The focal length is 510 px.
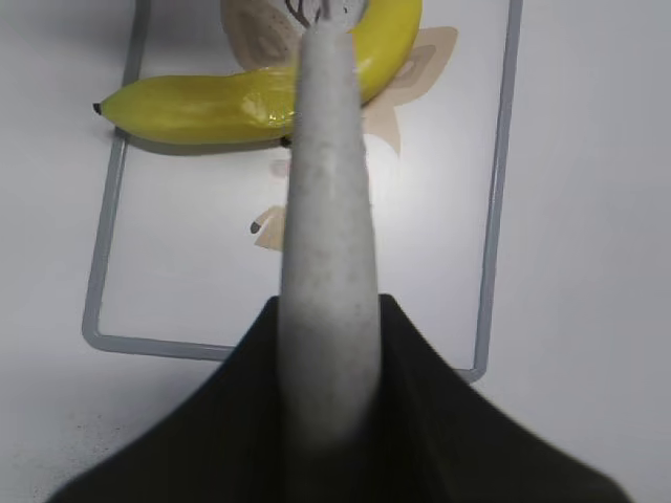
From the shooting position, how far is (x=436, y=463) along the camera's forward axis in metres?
0.061

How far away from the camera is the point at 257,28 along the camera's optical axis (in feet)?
0.966

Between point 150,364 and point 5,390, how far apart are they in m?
0.074

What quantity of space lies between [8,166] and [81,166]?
3.7 cm

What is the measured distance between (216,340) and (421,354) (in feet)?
0.683

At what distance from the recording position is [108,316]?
0.275 meters

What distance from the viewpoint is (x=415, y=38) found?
303mm

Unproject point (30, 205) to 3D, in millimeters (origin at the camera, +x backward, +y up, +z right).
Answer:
(-280, 14, -165)

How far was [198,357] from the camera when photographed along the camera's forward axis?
279 mm

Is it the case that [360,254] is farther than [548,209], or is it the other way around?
[548,209]

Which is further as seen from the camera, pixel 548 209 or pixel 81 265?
pixel 548 209

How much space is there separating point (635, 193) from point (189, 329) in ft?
0.893

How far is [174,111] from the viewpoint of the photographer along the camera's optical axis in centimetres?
25.6

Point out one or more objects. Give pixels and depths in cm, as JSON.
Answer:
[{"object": "handle", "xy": [325, 210], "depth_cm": 9.7}, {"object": "banana", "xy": [210, 105], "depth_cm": 25.8}]

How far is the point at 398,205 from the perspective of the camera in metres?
0.295

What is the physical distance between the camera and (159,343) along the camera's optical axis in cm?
27.7

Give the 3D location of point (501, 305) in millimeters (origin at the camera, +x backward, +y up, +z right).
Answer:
(-298, -42, 95)

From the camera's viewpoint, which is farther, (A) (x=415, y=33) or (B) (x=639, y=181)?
(B) (x=639, y=181)
